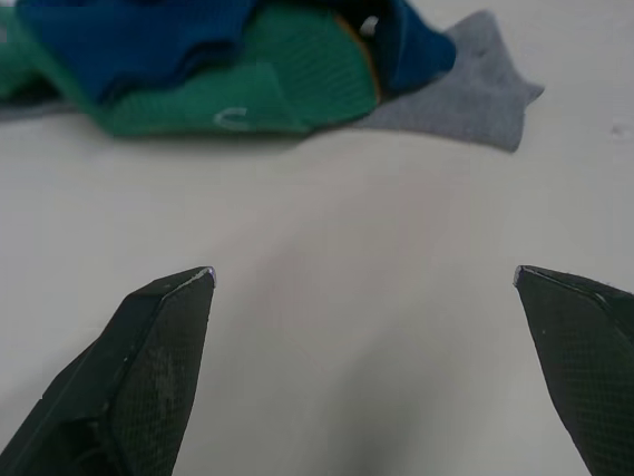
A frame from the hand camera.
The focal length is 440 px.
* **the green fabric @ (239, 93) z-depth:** 0.178 meters.
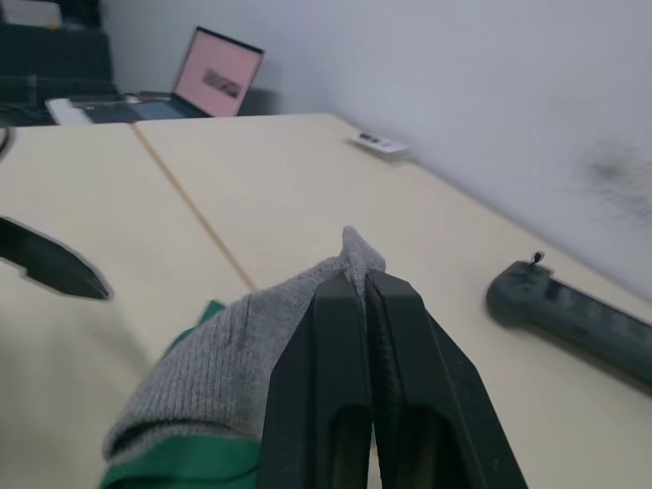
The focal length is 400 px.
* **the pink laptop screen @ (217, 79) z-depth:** 0.989 meters.
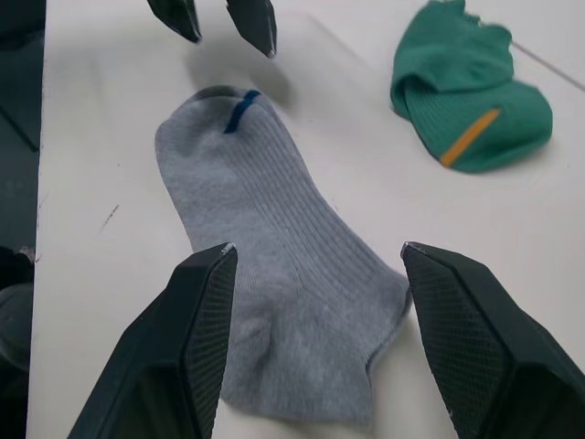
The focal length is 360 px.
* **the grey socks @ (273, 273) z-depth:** 0.160 meters.
